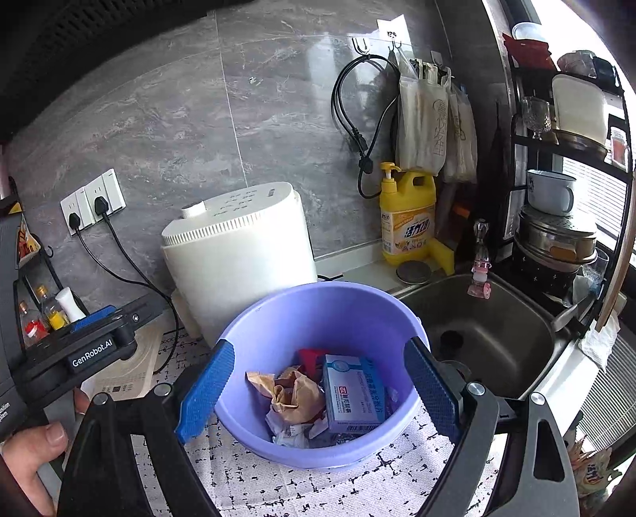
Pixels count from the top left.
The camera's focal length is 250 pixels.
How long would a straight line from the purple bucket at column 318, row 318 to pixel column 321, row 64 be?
Between the purple bucket at column 318, row 318 and pixel column 321, row 64, the distance is 0.486 m.
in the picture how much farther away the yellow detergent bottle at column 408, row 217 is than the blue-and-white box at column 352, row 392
The depth of the yellow detergent bottle at column 408, row 217 minus the depth of the blue-and-white box at column 352, row 392 comes out to 0.271 m.
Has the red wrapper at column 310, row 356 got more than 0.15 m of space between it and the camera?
Yep
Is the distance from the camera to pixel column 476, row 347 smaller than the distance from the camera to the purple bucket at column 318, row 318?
Nope
